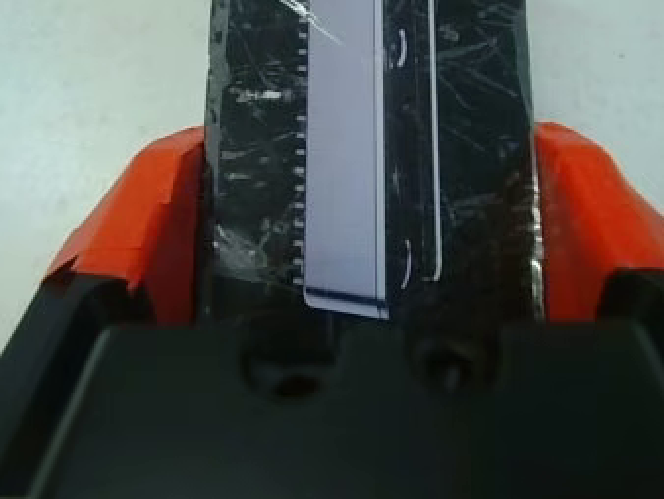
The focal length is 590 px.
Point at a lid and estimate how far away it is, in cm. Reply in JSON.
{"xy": [364, 55], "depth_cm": 11.2}
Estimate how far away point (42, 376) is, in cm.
6.7
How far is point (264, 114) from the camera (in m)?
0.109
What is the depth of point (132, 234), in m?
0.086
